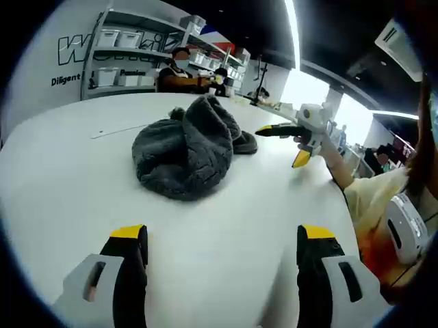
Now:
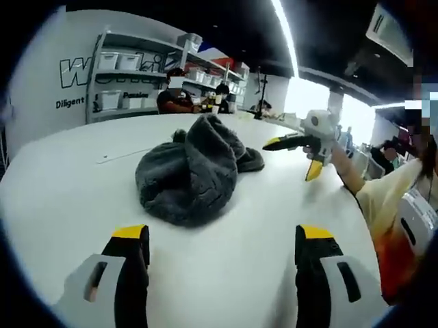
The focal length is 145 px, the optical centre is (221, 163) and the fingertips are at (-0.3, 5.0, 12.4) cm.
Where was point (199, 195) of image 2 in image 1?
[196, 170]
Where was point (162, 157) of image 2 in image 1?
[159, 133]
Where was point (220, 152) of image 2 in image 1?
[218, 132]
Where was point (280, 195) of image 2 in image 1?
[270, 179]
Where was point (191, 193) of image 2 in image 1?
[188, 169]
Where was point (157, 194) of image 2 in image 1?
[152, 168]
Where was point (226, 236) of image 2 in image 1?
[220, 212]
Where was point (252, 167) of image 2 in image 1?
[244, 150]
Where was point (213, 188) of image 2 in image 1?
[209, 165]
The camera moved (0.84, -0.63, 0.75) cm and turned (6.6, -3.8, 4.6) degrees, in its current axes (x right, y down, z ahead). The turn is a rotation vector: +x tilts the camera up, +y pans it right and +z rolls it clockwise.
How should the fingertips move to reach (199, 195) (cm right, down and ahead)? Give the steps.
Same point in image 1: (196, 170)
Lens distortion: small
Without the rotation = (196, 170) rotated by (-6.6, 3.8, -4.6) degrees = (207, 188)
Parallax in x = 207 - 199 = 8 px, too small to triangulate
Estimated depth ≈ 16.1 cm
Right of the camera = (x - centre x) · depth / focal length = (199 - 221) · 16.1 / 145 = -2.4 cm
Down from the camera = (y - centre y) · depth / focal length = (195 - 163) · 16.1 / 145 = 3.6 cm
From the fingertips = (right, down, depth) - fingertips = (-2.4, 3.6, 16.1) - (-0.3, 5.0, 12.4) = (-2.1, -1.4, 3.7) cm
Would closing now pinch that exact spot? no
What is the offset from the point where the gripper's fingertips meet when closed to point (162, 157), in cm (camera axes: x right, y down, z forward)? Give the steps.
Same point in image 1: (159, 133)
Lens distortion: small
Without the rotation = (159, 133) rotated by (-6.6, 3.8, -4.6) degrees = (169, 155)
Parallax in x = 169 - 162 = 7 px, too small to triangulate
Estimated depth ≈ 22.6 cm
Right of the camera ≈ -9.7 cm
Down from the camera ≈ -1.0 cm
From the fingertips = (right, down, depth) - fingertips = (-9.7, -1.0, 22.6) - (-0.3, 5.0, 12.4) = (-9.4, -6.0, 10.2) cm
Would closing now pinch that exact spot? no
